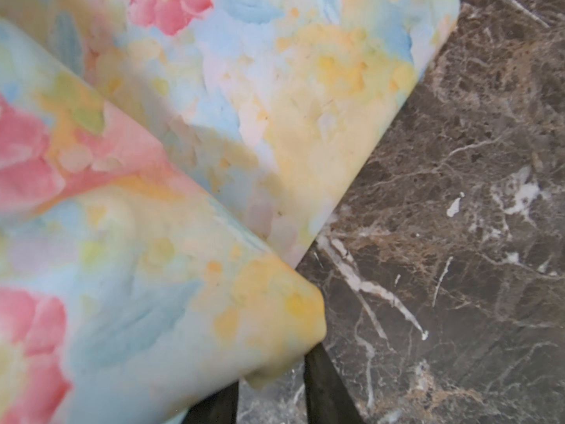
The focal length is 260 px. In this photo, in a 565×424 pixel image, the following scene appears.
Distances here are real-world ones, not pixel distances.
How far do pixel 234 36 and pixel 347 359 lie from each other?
0.153 meters

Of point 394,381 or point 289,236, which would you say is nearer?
point 289,236

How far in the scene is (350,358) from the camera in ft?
0.455

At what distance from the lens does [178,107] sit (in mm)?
105

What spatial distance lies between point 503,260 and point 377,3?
5.78 inches

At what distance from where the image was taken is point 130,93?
10.3 cm

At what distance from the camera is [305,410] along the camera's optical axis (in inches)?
5.29

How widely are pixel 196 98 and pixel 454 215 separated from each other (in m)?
0.144

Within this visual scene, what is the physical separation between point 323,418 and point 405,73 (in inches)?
5.36

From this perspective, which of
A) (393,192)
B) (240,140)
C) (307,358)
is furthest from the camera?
(393,192)

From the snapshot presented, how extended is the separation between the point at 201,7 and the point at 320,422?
0.144m

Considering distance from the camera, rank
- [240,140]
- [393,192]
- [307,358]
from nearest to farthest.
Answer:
[307,358] < [240,140] < [393,192]

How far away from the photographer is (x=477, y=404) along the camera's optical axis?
0.157 metres

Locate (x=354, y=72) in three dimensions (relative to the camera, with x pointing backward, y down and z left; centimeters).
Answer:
(-11.9, -5.9, -3.2)

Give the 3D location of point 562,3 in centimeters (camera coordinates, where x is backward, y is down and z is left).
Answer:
(-15.8, -11.5, -16.4)

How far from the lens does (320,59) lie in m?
0.114

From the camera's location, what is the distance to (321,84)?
0.379 feet

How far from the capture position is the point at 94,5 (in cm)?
9.9

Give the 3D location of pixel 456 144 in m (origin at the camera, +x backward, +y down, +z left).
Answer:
(-0.147, -0.035, -0.095)

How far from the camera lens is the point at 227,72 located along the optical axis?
4.25 inches

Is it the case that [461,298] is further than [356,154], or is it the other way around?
[461,298]

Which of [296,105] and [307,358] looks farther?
[296,105]
